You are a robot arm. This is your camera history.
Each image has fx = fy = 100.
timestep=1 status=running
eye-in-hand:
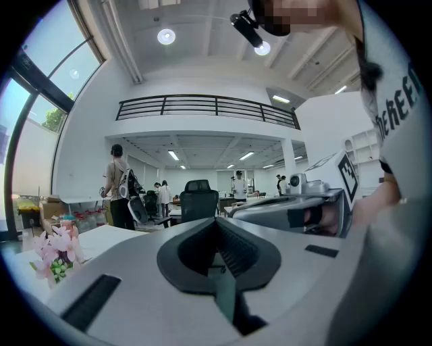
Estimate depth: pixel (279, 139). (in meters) 2.74
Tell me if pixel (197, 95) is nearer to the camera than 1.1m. No
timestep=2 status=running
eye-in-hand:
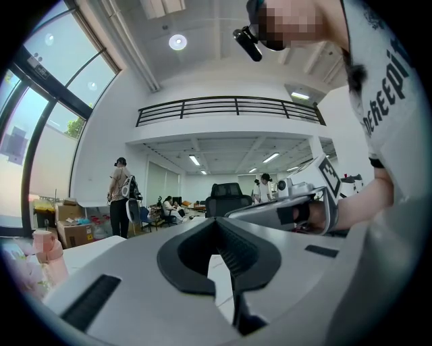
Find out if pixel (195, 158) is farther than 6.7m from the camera No
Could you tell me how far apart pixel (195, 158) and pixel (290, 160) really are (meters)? 4.60
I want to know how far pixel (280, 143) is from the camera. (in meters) 3.05
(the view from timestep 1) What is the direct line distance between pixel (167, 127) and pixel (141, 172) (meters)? 2.96
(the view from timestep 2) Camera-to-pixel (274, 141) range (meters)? 2.91
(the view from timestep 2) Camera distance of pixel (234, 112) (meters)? 2.41
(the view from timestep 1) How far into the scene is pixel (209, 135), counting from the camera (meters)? 2.89
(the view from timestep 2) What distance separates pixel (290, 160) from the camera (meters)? 4.44
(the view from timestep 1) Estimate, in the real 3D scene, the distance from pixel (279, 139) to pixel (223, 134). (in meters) 1.77
